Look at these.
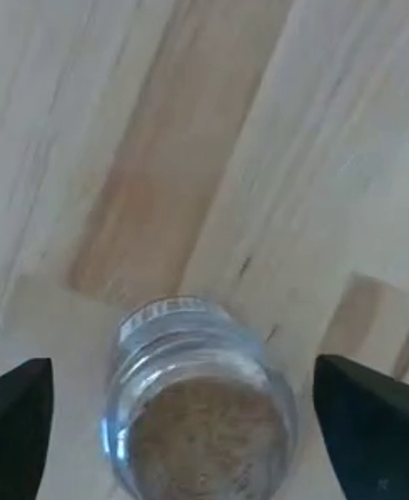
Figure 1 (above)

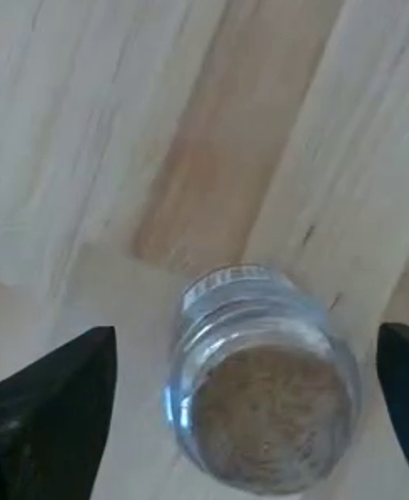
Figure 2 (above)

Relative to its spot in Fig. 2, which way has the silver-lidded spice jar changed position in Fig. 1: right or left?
Left.
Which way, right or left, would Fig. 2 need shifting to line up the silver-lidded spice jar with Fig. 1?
Left.
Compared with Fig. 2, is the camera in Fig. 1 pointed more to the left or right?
Right.
